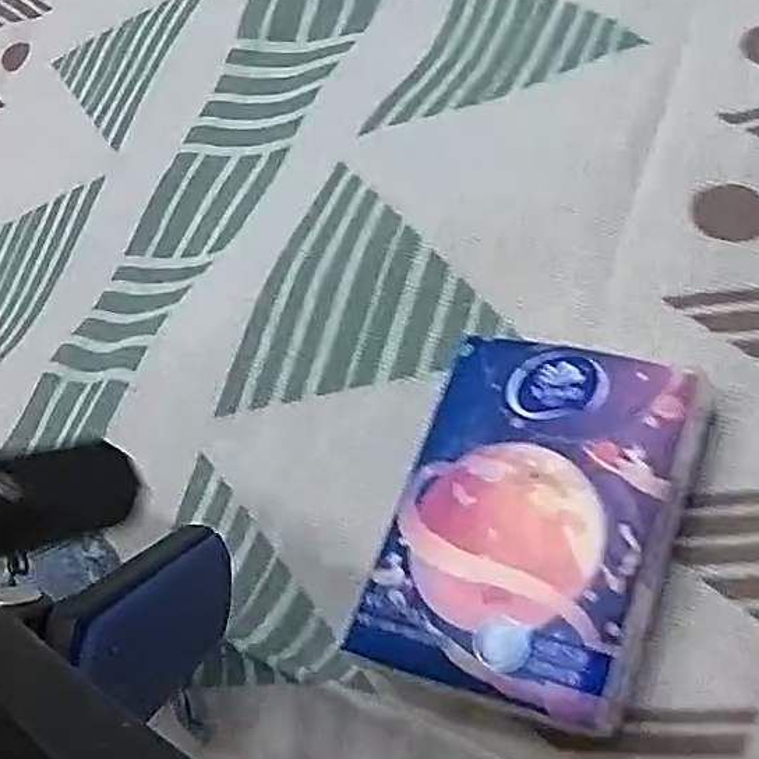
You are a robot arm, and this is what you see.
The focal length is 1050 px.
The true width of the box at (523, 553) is 0.05m.
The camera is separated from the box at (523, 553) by 0.18m.
